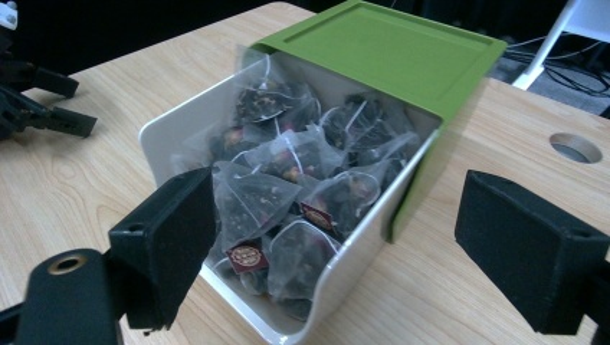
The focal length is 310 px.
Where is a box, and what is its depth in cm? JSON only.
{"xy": [363, 48], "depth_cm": 22.3}
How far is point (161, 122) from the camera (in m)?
0.187
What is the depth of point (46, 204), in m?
0.279
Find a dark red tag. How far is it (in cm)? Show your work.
Location: (246, 256)
Endpoints: (232, 264), (261, 252)
Span in pixels = sqrt((261 - 232)^2 + (264 - 252)^2) = 31 px
Real span ≈ 1.7 cm
Distance = focal length * real span / span in pixels = 310 * 1.7 / 31 = 17.0 cm
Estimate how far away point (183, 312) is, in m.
0.217
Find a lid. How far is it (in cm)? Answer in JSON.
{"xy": [422, 61], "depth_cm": 21.1}
